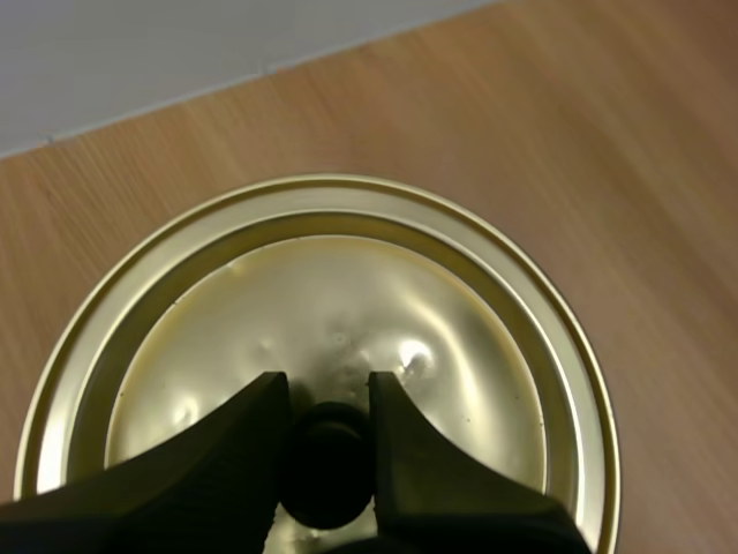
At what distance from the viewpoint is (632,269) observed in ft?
0.964

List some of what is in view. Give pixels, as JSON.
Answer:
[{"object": "black knob", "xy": [329, 468]}]

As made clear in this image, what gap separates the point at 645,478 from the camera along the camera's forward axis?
0.822ft

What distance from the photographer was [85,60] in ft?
0.767

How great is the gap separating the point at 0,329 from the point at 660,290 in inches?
15.21

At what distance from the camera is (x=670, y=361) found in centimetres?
27.6

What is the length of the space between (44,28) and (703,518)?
1.413 feet

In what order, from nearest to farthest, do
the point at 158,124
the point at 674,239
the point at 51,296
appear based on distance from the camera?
the point at 51,296, the point at 158,124, the point at 674,239

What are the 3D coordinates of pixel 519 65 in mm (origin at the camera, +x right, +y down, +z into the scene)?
(108, -160, 339)

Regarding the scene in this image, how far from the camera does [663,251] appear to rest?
0.991 feet

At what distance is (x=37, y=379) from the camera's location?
8.88 inches

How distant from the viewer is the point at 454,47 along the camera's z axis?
0.335 metres

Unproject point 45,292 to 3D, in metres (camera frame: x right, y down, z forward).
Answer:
(-0.179, 0.009, 0.239)

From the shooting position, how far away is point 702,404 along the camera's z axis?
0.270m

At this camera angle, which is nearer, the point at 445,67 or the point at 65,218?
the point at 65,218

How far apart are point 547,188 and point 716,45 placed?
9.01 inches

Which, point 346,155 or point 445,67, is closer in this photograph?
point 346,155

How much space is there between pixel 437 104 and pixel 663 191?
0.174 meters
